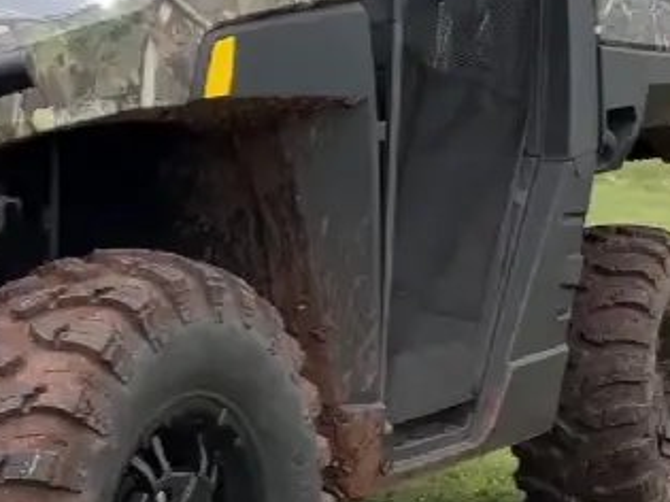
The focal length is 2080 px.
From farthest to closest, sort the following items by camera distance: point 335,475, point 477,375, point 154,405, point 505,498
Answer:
point 505,498
point 477,375
point 335,475
point 154,405

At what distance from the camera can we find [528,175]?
6025mm

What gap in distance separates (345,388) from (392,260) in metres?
0.43

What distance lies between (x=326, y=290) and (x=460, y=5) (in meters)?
1.18

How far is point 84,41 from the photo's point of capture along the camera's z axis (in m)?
3.83

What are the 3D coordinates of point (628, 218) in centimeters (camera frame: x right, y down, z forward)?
(597, -68, 4308)

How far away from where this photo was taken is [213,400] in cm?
415

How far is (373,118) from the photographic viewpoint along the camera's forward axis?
4.80 m

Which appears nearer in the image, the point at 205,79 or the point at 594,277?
the point at 205,79

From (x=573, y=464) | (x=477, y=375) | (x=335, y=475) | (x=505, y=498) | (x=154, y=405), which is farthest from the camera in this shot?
(x=505, y=498)

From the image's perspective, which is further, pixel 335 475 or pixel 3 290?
pixel 335 475

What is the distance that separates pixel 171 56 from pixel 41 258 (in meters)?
0.73

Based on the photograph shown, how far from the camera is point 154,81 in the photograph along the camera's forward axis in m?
3.94

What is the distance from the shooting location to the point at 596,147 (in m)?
6.48

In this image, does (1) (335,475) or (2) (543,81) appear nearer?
(1) (335,475)

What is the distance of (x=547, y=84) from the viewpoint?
6.12 m

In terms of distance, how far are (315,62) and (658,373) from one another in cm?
326

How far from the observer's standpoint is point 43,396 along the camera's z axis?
3.70 m

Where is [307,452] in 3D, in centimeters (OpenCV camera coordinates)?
(-6, 42, 443)

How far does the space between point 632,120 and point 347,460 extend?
252 cm

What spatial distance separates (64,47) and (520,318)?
7.93 feet

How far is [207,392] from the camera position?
161 inches

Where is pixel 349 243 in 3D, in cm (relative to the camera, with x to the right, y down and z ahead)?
(3, -2, 480)
